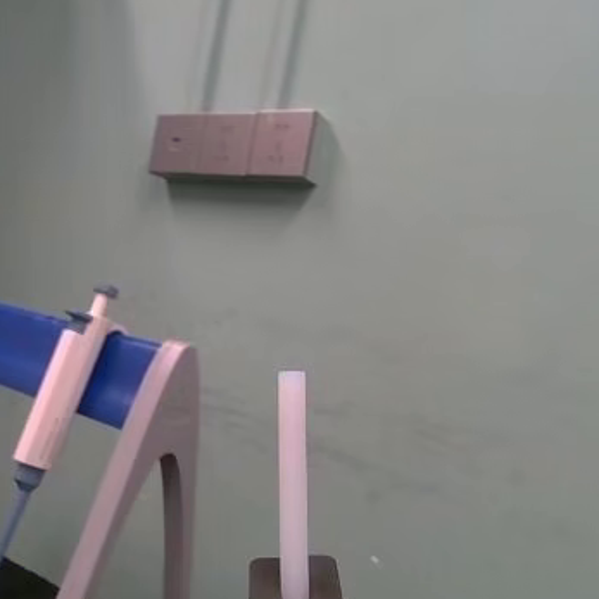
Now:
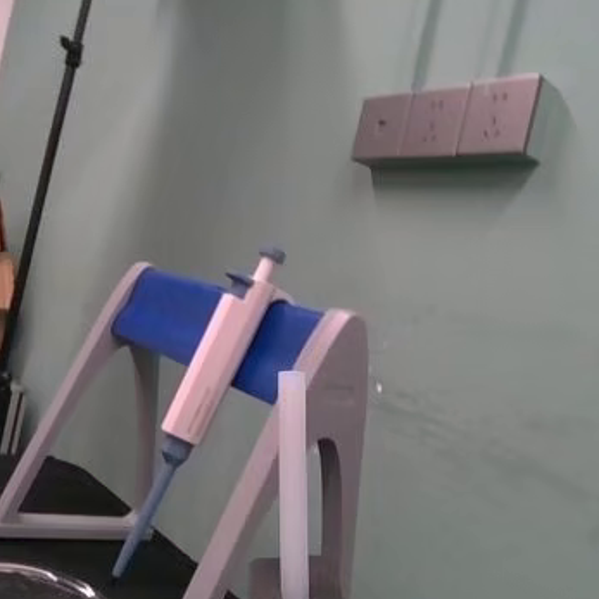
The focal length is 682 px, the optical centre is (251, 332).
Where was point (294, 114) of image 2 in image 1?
[86, 122]
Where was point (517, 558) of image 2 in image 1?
[314, 524]
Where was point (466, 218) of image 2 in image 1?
[257, 231]
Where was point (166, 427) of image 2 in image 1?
[18, 456]
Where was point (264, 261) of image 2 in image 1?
[99, 297]
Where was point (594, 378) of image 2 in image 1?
[367, 370]
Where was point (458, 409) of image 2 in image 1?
[258, 402]
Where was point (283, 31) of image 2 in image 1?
[70, 37]
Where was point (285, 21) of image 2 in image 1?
[71, 26]
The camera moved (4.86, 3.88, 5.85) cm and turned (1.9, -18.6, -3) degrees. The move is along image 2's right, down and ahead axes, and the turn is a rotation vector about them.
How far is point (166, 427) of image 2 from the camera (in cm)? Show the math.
In image 1: (18, 456)
Lens distortion: small
Without the rotation = (18, 456) rotated by (-1.9, 18.6, 3) degrees = (241, 466)
Disparity in x = 241 - 166 = 75 px
Pixels from centre = 241 - 251 = -10 px
Depth = (focal length * move right - pixels from centre * move ahead) / disparity = (682 * 4.86 - (-10) * 5.85) / 75 = (3314.52 - (-58.5)) / 75 = 3373.02 / 75 = 45.0 cm
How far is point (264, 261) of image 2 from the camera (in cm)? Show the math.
In image 1: (99, 297)
Lens distortion: small
Without the rotation = (99, 297) rotated by (-1.9, 18.6, 3) degrees = (324, 318)
Disparity in x = 324 - 264 = 60 px
Pixels from centre = 324 - 251 = 73 px
Depth = (focal length * move right - pixels from centre * move ahead) / disparity = (682 * 4.86 - 73 * 5.85) / 60 = (3314.52 - 427.05) / 60 = 2887.47 / 60 = 48.1 cm
